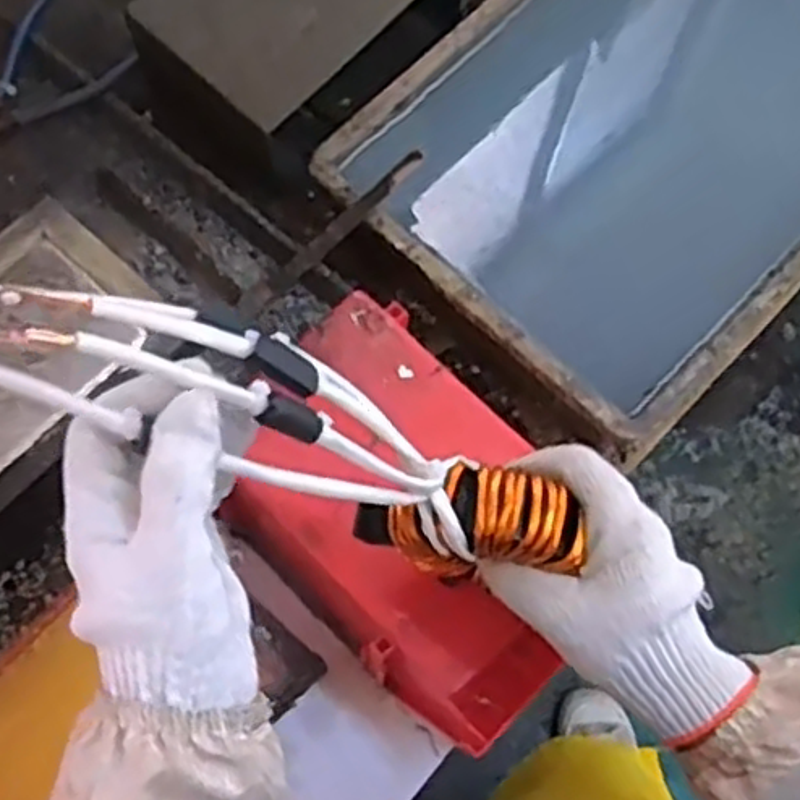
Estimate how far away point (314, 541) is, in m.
0.533
